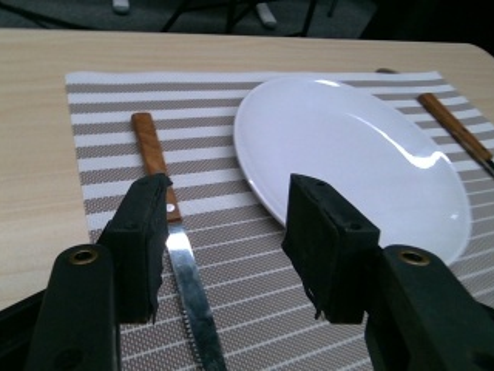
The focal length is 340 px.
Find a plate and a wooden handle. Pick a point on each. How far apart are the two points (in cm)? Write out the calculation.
Plate: pixel (317, 129), depth ≈ 30.3 cm
Wooden handle: pixel (428, 101), depth ≈ 37.2 cm
Offset in the image plane ≈ 15.6 cm
Depth offset = 37.2 − 30.3 = 6.9 cm
Total distance = √(offset in the image plane² + depth offset²) = √(15.6² + 6.9²) = 17.1 cm
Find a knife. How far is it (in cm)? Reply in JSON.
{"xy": [196, 313], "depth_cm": 18.9}
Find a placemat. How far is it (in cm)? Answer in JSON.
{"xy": [274, 336], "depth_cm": 19.3}
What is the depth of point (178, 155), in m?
0.26
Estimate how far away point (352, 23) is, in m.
1.88
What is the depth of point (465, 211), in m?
0.26
